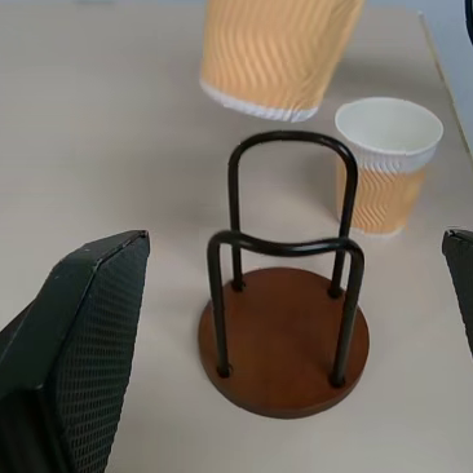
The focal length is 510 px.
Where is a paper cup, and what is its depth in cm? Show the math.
Location: (393, 135)
Endpoints: (389, 98), (389, 234)
Size in the image = 234 - 98 = 136 px
Real size ≈ 9.9 cm
Depth = focal length × real size / size in the image = 510 × 9.9 / 136 = 37.1 cm
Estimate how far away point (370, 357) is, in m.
0.310
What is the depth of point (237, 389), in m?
0.282
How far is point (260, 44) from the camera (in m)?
0.218
